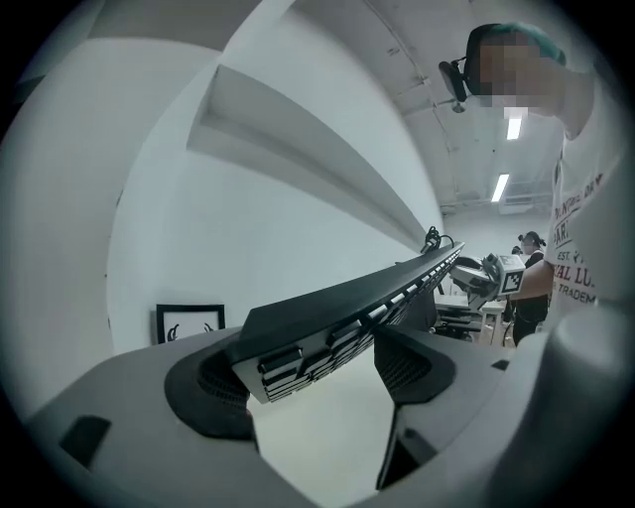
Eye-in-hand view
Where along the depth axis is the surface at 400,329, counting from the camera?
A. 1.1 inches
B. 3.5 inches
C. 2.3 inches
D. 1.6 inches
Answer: B
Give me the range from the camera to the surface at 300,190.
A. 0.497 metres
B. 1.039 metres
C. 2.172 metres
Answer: A
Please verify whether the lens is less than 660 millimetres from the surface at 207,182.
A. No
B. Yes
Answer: B
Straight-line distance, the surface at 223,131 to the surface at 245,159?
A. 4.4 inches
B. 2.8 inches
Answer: A
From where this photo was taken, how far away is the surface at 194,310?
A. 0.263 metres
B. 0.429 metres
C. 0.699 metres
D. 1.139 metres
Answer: A
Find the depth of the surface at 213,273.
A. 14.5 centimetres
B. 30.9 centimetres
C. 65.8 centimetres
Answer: B
